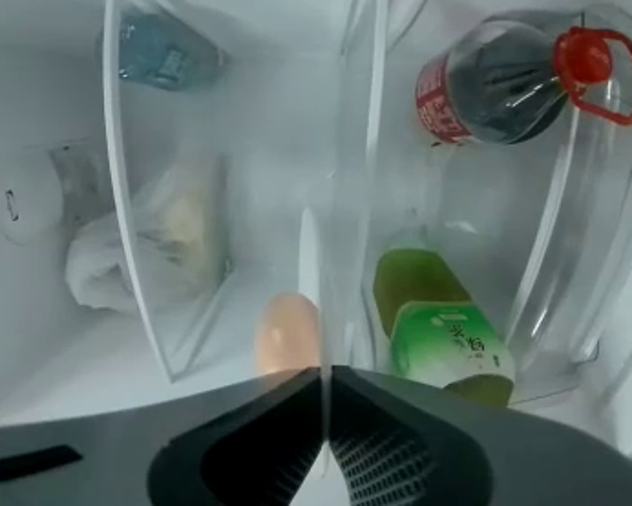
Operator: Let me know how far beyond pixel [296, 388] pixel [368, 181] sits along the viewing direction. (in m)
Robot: 0.093 m.
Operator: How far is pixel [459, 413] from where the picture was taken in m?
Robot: 0.070 m.
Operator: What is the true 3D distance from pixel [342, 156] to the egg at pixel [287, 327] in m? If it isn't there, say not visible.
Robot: 0.353 m.
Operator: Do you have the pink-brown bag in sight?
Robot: No.
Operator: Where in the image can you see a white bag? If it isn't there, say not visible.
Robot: [148, 240]
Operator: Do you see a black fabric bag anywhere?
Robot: No.
